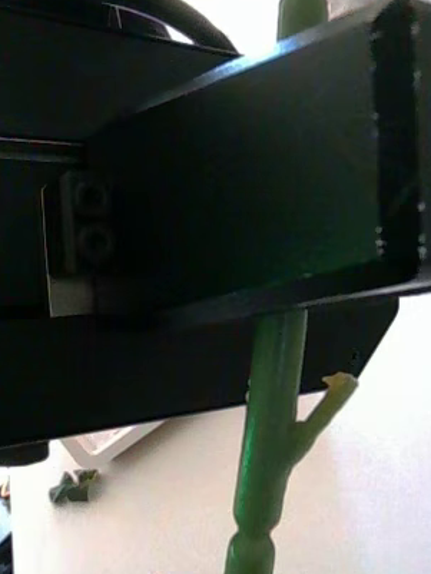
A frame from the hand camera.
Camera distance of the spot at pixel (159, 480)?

The spot at pixel (159, 480) sits about 69.7 cm away.

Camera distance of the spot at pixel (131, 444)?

The spot at pixel (131, 444) sits about 79.3 cm away.

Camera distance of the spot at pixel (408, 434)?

The spot at pixel (408, 434) sits about 57.2 cm away.

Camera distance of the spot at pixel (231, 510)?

The spot at pixel (231, 510) sits about 59.5 cm away.

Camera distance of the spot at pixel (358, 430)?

The spot at pixel (358, 430) sits about 61.1 cm away.

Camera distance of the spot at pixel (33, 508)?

The spot at pixel (33, 508) sits about 77.1 cm away.

